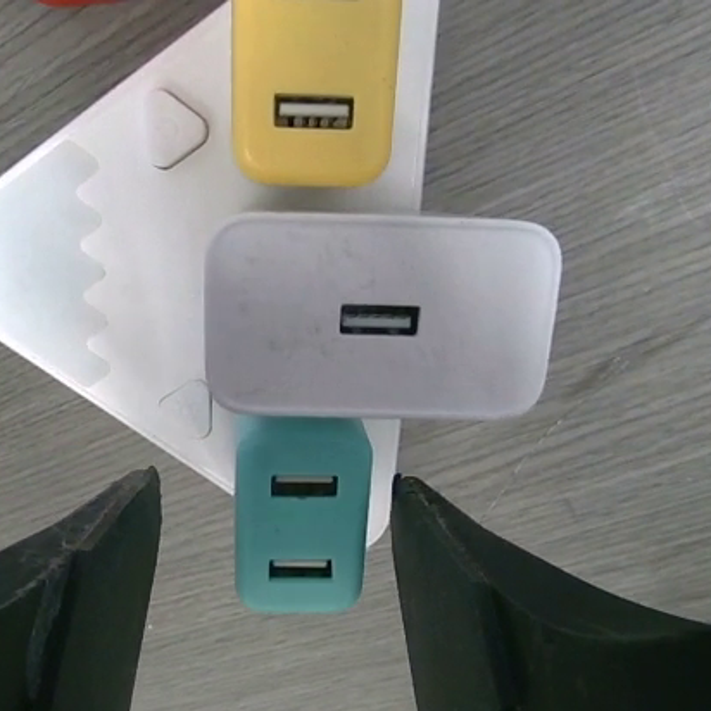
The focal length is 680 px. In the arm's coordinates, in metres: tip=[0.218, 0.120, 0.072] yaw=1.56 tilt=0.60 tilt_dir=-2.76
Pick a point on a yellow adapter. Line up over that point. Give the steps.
Yellow adapter: at (313, 61)
Spot straight below the gripper: (271, 495)
Error right in the image ≈ 0.012 m
Error up in the image ≈ 0.082 m
Image right, in the arm's axes = (cos(yaw), sin(yaw)) = (cos(1.56), sin(1.56)) = (0.011, 1.000)
Image up, in the arm's axes = (-sin(yaw), cos(yaw)) = (-1.000, 0.011)
Move = error right × image right + error up × image up = 0.012 × (0.011, 1.000) + 0.082 × (-1.000, 0.011) = (-0.082, 0.013) m
Target = tip + move = (0.218, 0.120) + (-0.082, 0.013) = (0.136, 0.133) m
Length of the move = √((-0.082)² + 0.013²) = 0.083 m
Already lined up (within 0.02 m)? 0.083 ≥ 0.02, so no
